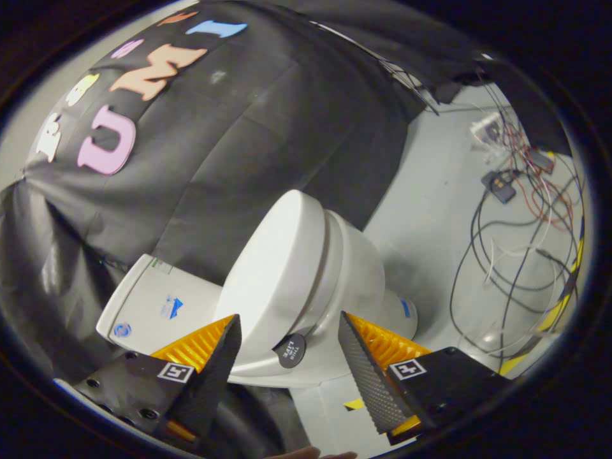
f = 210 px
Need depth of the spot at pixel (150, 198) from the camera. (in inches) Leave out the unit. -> 23.3
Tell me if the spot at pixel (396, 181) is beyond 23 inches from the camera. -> yes
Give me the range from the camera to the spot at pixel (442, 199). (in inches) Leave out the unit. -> 21.8
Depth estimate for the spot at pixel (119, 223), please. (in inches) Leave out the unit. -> 22.9
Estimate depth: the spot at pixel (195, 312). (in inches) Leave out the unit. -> 16.9
